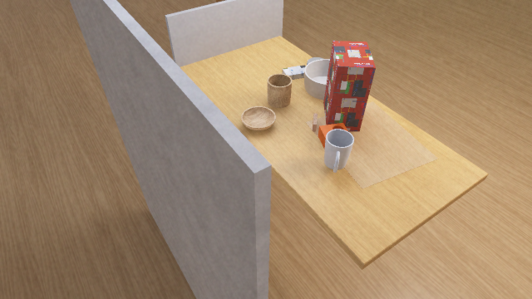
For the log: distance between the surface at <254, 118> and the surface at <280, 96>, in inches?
5 inches

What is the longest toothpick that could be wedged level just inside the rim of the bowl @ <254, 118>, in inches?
4 inches

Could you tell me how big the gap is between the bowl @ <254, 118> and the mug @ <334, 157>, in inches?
8 inches

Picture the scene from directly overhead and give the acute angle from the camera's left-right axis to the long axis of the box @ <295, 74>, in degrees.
17 deg

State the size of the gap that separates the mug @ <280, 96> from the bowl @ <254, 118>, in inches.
2 inches

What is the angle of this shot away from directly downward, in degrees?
46 deg

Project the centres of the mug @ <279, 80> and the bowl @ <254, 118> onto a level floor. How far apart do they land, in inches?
6 inches

